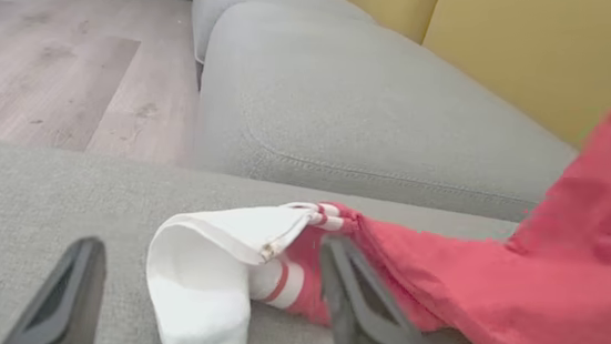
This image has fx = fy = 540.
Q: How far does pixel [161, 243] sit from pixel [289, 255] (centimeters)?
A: 7.3 centimeters
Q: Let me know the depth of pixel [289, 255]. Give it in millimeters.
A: 282 millimeters
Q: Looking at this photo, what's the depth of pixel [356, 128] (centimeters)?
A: 69.6 centimeters
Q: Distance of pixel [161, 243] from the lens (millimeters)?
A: 238 millimeters
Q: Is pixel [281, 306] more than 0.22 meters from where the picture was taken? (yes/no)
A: yes
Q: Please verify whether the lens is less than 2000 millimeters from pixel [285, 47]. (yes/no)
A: yes
